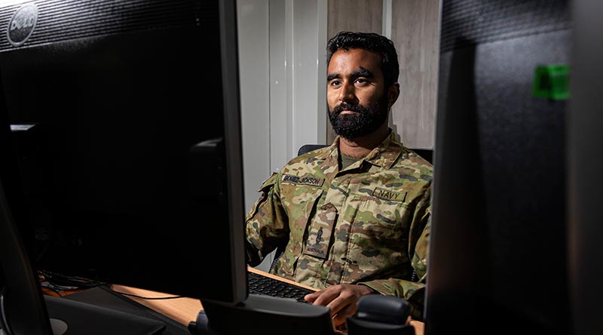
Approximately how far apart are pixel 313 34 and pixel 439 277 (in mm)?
2141

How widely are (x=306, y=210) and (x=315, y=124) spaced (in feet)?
3.80

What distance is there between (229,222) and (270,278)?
0.61 metres

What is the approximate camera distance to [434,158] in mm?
474

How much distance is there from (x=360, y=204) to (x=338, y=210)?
2.9 inches

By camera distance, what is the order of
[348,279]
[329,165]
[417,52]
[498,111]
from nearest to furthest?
[498,111] < [348,279] < [329,165] < [417,52]

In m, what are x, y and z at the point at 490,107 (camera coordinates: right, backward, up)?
(0.17, -0.41, 0.05)

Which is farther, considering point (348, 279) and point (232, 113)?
point (348, 279)

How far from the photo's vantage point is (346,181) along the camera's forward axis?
141 centimetres

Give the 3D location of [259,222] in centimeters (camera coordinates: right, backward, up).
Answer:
(-14, -150, -19)

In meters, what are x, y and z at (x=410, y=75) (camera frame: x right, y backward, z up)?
(0.65, -2.65, 0.54)

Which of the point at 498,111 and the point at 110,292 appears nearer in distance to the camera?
the point at 498,111

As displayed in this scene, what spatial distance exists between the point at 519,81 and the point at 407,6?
2440mm

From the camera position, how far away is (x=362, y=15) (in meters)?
2.62

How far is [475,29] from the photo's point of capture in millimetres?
426

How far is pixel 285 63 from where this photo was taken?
256 centimetres

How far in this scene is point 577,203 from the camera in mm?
352

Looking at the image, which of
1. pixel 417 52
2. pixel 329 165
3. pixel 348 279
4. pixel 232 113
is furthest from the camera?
pixel 417 52

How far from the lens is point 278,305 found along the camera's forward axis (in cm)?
57

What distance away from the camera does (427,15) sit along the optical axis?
99.6 inches

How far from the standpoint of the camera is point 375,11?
2697 millimetres

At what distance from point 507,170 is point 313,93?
84.4 inches

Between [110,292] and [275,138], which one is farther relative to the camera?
[275,138]
